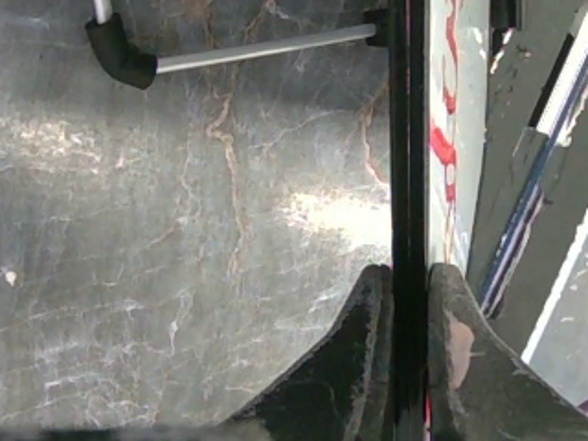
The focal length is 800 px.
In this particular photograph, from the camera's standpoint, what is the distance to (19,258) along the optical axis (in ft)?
0.882

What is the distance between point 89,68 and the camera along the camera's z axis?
256mm

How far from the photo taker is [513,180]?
38.3cm

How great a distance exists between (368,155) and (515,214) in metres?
0.106

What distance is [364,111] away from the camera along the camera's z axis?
0.317m

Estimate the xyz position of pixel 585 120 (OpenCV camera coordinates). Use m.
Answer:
(0.151, -0.052, 0.393)

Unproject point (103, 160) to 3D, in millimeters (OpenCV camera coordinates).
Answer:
(-60, -20, 270)

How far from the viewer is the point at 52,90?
0.253m

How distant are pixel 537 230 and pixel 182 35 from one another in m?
0.226

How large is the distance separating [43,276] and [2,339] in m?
0.024

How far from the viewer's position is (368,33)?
30.1cm

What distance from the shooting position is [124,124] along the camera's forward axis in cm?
26.8

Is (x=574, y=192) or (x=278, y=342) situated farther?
(x=574, y=192)

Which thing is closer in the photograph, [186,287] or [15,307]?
[15,307]

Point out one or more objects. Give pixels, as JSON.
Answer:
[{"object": "board", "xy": [462, 15]}]

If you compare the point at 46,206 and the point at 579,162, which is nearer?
the point at 46,206

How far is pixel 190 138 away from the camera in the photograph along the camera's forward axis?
283 mm
